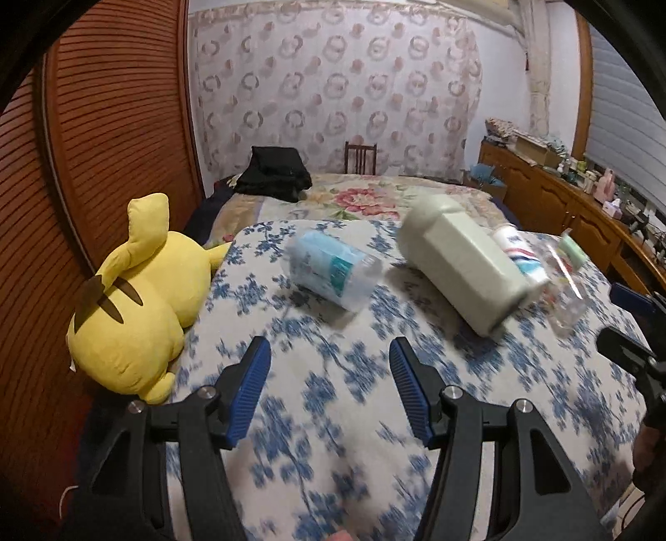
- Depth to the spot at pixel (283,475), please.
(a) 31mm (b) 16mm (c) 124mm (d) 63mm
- c
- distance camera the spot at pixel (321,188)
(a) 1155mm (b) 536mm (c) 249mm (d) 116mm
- a
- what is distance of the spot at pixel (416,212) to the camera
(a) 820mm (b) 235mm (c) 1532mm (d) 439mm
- b
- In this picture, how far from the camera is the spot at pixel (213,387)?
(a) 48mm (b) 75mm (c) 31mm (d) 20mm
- b
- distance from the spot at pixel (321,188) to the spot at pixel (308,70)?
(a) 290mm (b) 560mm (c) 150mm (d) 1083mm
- d
